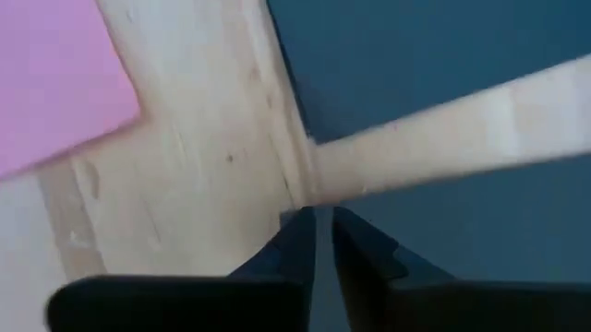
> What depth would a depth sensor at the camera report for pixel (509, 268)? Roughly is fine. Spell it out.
sixteen centimetres
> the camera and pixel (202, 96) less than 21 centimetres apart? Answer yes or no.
yes
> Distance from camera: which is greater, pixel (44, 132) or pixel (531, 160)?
pixel (531, 160)
